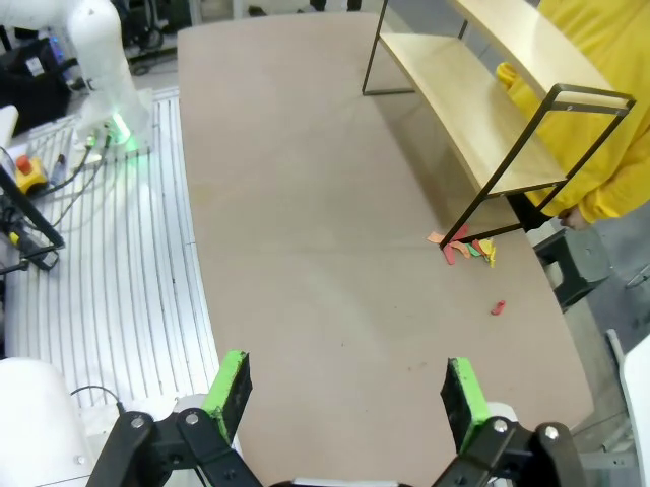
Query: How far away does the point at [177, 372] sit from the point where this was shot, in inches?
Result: 24.7 inches
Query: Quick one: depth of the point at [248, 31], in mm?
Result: 881 millimetres
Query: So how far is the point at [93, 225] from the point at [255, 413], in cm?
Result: 62.9 centimetres
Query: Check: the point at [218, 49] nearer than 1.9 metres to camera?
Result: yes
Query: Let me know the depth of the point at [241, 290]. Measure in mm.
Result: 556 millimetres
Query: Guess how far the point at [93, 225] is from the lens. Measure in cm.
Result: 79.3 centimetres
